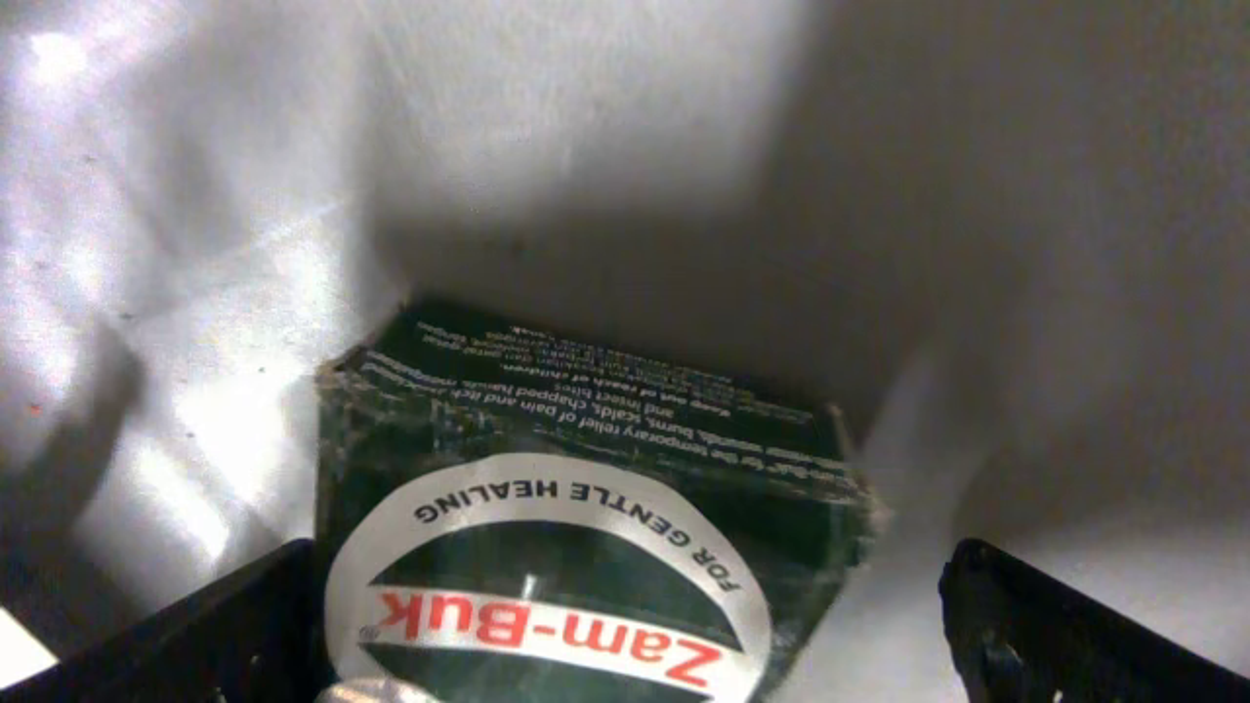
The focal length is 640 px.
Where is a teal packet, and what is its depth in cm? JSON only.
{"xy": [596, 510], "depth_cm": 7.1}
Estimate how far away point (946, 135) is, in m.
0.078
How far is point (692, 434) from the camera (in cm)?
7.4
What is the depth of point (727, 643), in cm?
7.8
